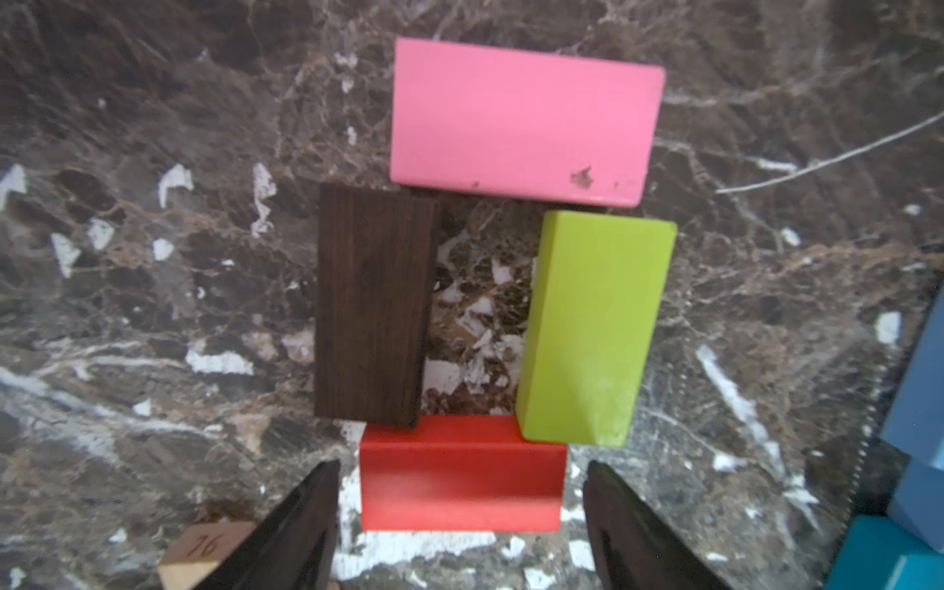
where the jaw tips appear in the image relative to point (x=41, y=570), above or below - Above
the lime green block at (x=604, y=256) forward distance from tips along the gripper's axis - 15 mm
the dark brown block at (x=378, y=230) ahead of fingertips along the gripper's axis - 16 mm
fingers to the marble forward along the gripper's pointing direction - 17 mm
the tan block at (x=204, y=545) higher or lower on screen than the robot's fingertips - Lower
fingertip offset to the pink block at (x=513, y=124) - 12 mm right, 86 mm up, 21 mm forward
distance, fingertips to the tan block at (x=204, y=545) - 92 mm
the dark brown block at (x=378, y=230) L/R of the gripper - Left
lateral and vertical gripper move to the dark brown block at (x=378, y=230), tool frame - 20 mm left, 65 mm up
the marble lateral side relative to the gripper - Left
